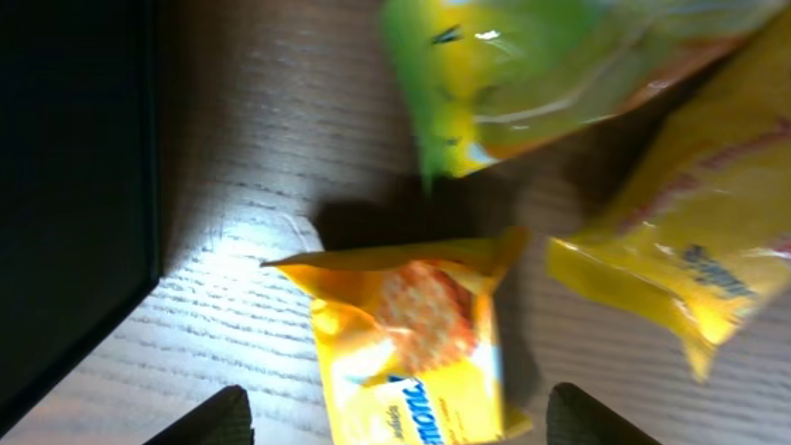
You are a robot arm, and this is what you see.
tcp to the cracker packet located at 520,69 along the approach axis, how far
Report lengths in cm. 1.8 centimeters
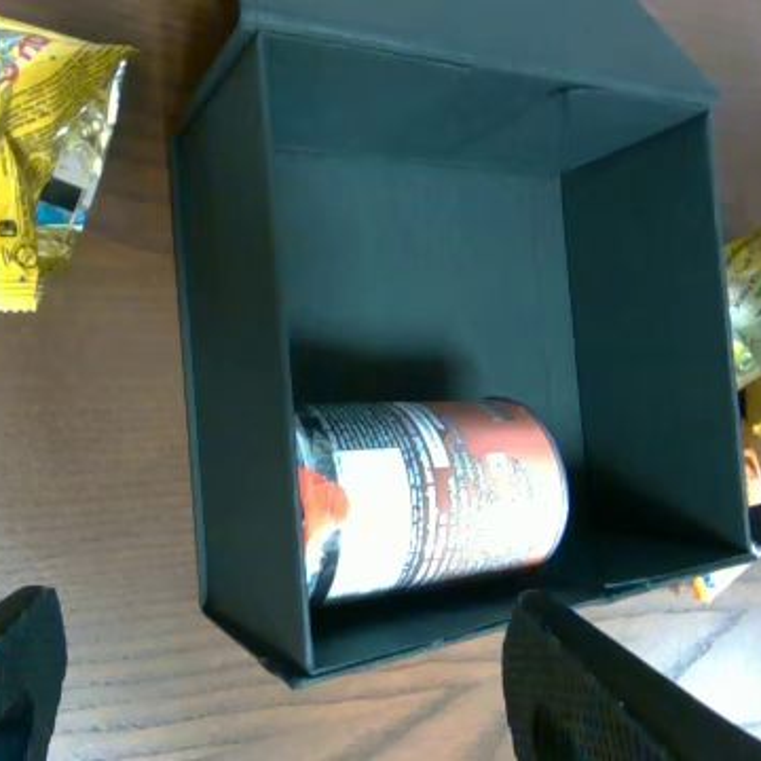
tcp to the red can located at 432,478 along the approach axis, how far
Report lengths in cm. 10.9 centimeters
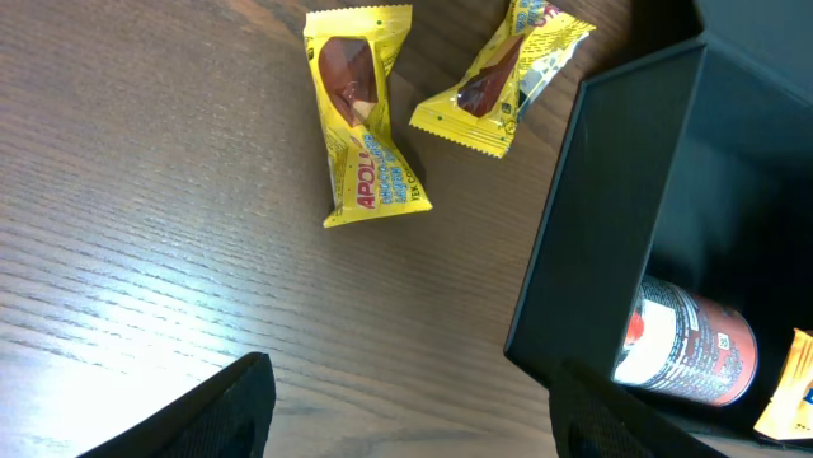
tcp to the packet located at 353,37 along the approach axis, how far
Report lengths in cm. 14.4 centimeters
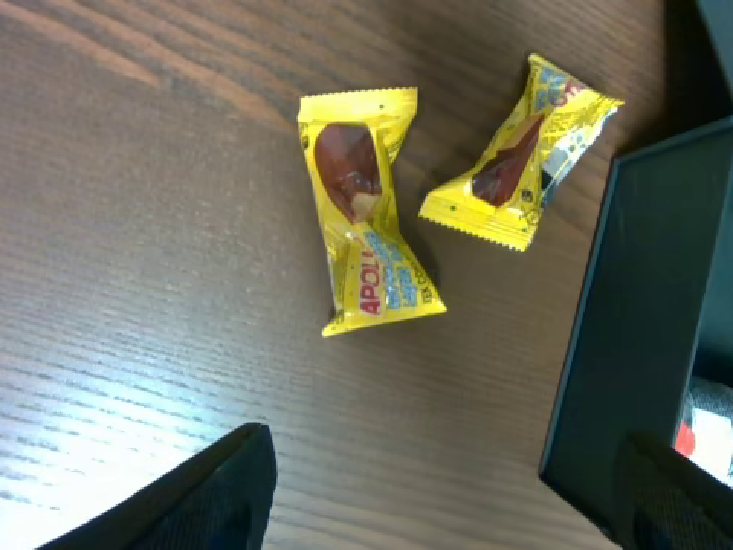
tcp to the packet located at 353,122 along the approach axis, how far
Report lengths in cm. 15.0 centimeters
